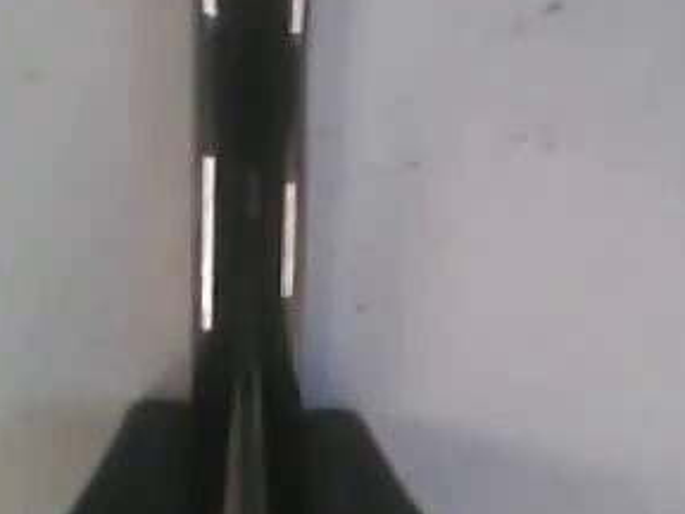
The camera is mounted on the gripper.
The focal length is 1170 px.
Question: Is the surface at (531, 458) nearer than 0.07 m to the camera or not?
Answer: no

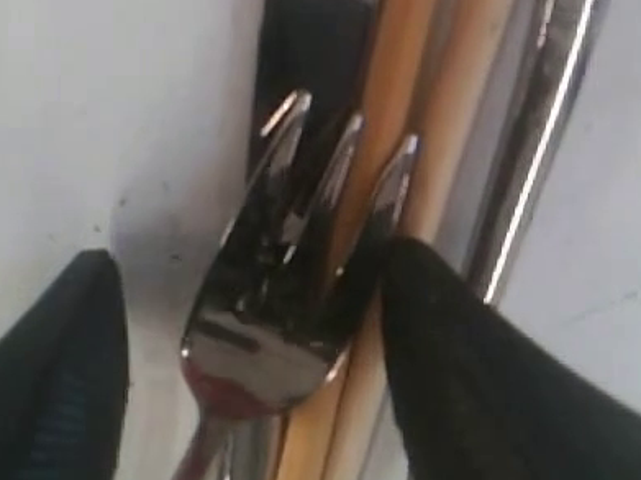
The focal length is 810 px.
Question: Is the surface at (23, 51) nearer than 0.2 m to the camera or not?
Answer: yes

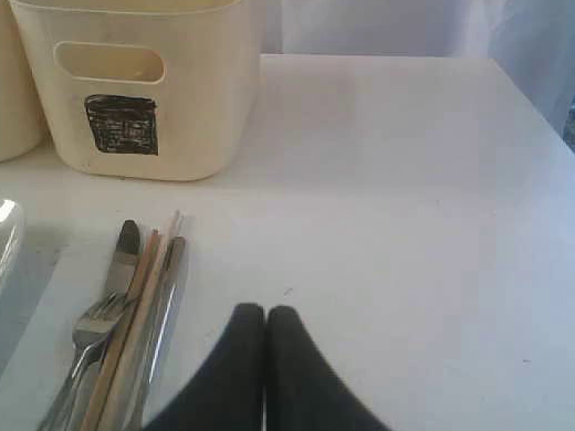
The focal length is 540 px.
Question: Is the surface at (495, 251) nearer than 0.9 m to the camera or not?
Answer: yes

